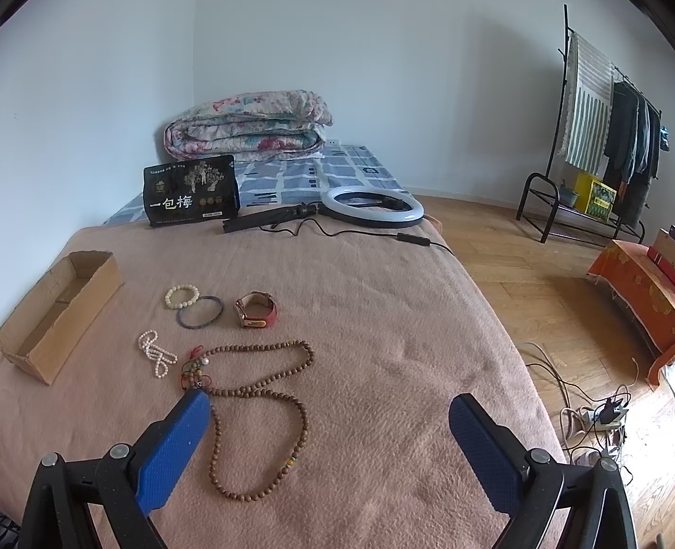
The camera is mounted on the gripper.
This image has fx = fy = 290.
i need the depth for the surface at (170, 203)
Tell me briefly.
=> Around 0.594 m.
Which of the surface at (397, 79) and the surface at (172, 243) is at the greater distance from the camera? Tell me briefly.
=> The surface at (397, 79), it's more distant.
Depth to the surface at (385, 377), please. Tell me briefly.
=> I'd estimate 0.310 m.
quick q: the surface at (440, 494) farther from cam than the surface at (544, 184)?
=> No
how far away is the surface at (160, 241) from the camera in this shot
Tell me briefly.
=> The surface at (160, 241) sits about 0.557 m away.
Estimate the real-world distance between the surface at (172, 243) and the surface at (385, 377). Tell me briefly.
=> Close to 0.510 m.
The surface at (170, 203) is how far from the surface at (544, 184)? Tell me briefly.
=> Roughly 2.210 m in a straight line.
